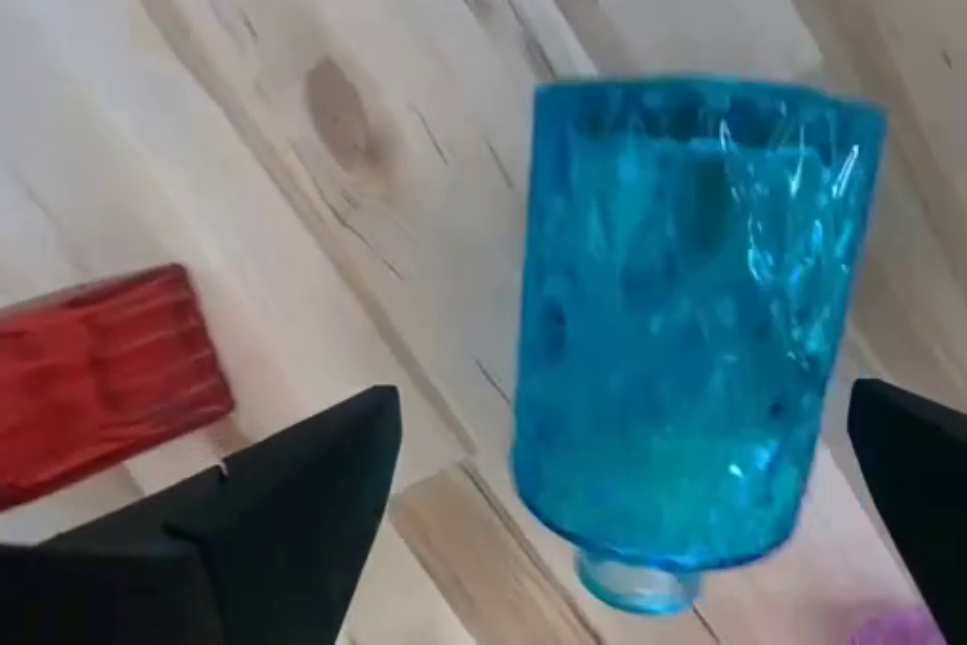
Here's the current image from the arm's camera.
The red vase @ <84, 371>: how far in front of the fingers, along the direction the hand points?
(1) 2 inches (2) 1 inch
(1) 2 inches

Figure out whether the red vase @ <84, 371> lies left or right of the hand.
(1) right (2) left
(2) left

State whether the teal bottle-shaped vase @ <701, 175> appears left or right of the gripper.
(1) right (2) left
(1) right

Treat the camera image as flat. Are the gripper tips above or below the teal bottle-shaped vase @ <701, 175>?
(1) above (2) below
(2) below

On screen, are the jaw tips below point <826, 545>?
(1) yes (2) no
(2) no

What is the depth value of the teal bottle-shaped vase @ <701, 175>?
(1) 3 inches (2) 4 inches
(2) 4 inches

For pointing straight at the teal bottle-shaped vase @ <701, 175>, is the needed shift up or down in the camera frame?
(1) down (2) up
(2) up

